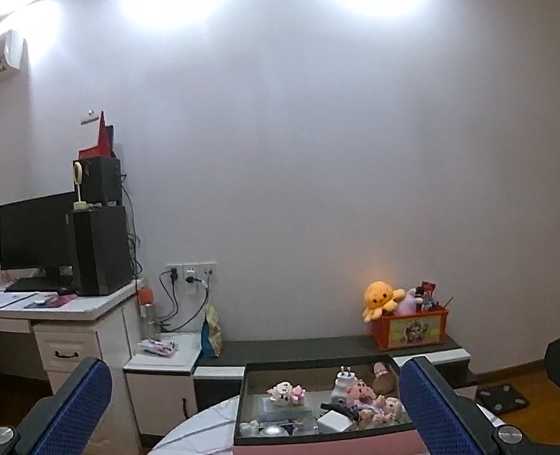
[INFO] the spot at pixel x=88, y=286 camera distance (m): 1.25
[INFO] the spot at pixel x=133, y=443 observed depth (m): 1.18
[INFO] the spot at pixel x=295, y=228 distance to camera (m): 1.57
[INFO] nearest to cam (the spot at pixel x=67, y=448|the spot at pixel x=290, y=65): spot at pixel x=67, y=448
[INFO] the spot at pixel x=27, y=8 depth from viewpoint (m): 1.50
[INFO] depth of the spot at pixel x=34, y=222 (m): 1.41
[INFO] point-to-point distance the spot at pixel x=67, y=448–the spot at pixel x=290, y=65 (m): 1.68
